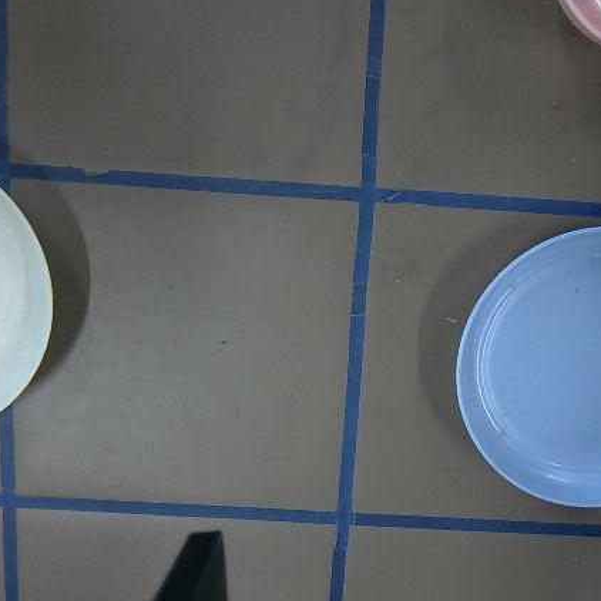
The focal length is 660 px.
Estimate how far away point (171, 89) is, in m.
0.439
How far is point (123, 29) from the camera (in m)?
0.432
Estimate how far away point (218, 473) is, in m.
0.486
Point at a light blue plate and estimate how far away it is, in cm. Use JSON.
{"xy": [600, 368], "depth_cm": 47.7}
